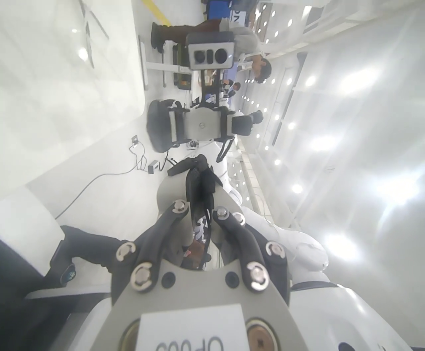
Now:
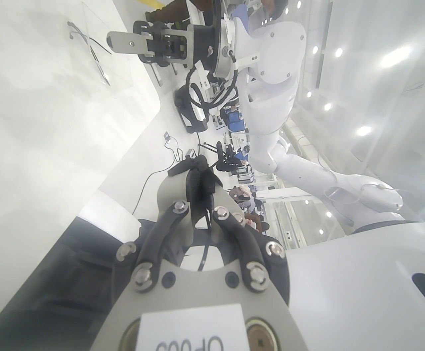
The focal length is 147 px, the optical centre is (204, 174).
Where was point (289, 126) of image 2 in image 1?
[247, 168]
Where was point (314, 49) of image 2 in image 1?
[276, 116]
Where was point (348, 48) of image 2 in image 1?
[298, 124]
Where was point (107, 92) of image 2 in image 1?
[87, 74]
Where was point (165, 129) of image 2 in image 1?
[135, 132]
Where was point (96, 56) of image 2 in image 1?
[89, 31]
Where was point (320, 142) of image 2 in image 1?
[267, 188]
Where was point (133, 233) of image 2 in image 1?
[48, 247]
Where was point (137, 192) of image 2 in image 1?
[75, 192]
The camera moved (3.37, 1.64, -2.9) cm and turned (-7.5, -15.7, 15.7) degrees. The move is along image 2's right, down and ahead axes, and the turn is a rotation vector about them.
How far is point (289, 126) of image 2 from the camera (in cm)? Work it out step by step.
In image 1: (247, 168)
Lens distortion: small
With the camera's turn undone = (247, 168) rotated by (7.5, 15.7, -15.7) degrees = (290, 127)
Parallax in x = 290 - 289 = 1 px, too small to triangulate
Estimated depth ≈ 583.6 cm
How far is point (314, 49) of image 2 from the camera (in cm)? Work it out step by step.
In image 1: (276, 116)
Lens distortion: small
With the camera's turn undone = (276, 116) rotated by (7.5, 15.7, -15.7) degrees = (315, 49)
Parallax in x = 315 - 314 = 1 px, too small to triangulate
Estimated depth ≈ 456.8 cm
